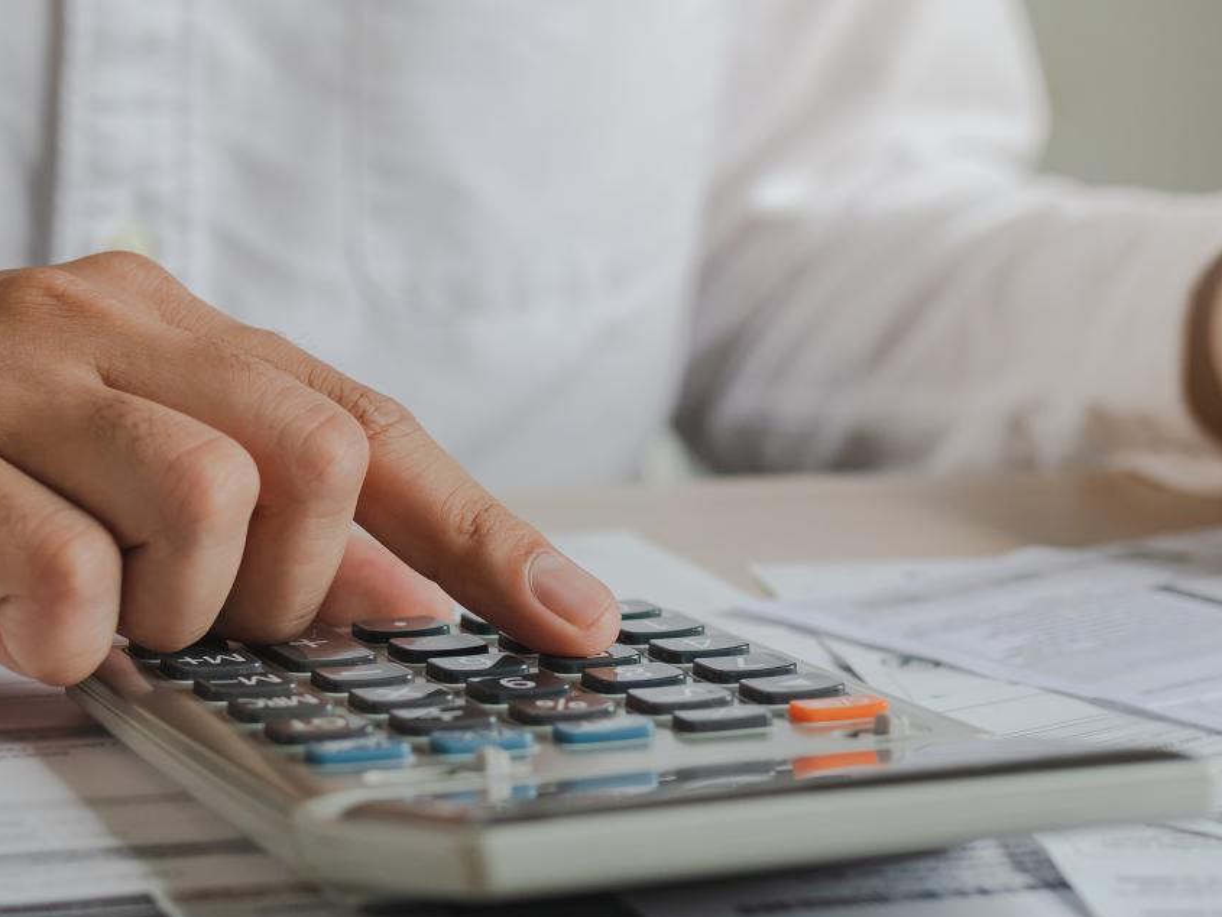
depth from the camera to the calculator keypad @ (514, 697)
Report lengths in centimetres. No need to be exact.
47 centimeters
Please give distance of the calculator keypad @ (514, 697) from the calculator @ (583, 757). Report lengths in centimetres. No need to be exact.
3 centimeters
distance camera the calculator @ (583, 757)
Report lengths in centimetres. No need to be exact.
44 centimeters
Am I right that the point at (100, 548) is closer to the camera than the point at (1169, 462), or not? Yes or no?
yes
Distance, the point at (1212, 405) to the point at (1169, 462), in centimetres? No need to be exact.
2 centimeters
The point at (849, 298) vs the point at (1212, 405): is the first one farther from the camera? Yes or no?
yes
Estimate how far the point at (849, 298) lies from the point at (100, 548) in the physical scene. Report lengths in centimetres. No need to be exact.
53 centimeters
